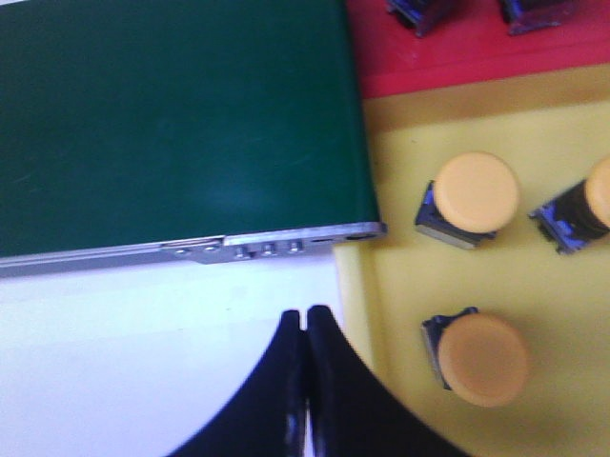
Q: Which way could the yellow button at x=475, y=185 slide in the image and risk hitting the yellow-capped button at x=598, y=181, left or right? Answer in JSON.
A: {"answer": "right"}
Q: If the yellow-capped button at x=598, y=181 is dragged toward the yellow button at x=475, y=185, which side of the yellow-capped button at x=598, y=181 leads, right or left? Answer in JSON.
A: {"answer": "left"}
